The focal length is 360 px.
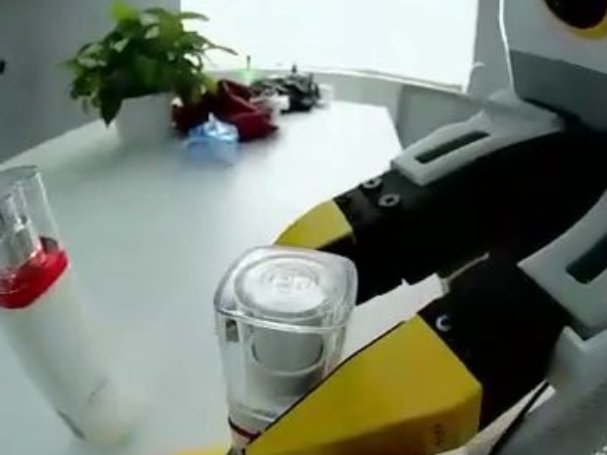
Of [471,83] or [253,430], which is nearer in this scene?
[253,430]

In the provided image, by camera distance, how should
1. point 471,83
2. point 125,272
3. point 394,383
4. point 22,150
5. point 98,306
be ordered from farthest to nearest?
point 22,150, point 471,83, point 125,272, point 98,306, point 394,383

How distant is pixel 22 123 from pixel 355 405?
3173 millimetres

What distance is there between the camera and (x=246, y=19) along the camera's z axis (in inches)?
70.67

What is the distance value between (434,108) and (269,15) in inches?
45.57

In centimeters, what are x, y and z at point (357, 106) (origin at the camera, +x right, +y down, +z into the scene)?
(24.0, -53.9, 150.0)

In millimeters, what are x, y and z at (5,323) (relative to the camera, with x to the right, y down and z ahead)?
(-126, 34, 108)

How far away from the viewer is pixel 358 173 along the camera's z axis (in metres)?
0.629

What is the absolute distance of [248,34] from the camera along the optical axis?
6.034 feet

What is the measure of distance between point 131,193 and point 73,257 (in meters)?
0.188

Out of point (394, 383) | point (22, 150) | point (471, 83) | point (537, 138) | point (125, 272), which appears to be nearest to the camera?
point (394, 383)

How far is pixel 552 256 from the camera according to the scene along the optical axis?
68 millimetres

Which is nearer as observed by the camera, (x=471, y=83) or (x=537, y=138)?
(x=537, y=138)

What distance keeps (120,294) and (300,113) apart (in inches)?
40.49

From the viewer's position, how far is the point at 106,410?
5.91 inches

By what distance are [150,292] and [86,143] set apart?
32.35 inches

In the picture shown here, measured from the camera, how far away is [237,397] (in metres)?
0.076

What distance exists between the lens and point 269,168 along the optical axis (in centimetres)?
62.5

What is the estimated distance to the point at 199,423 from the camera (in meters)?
0.188

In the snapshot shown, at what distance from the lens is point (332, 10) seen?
1740 mm

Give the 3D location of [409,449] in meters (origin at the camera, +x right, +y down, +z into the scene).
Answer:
(0.022, 0.042, 0.058)

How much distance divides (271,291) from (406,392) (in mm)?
33

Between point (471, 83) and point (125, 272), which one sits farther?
point (471, 83)
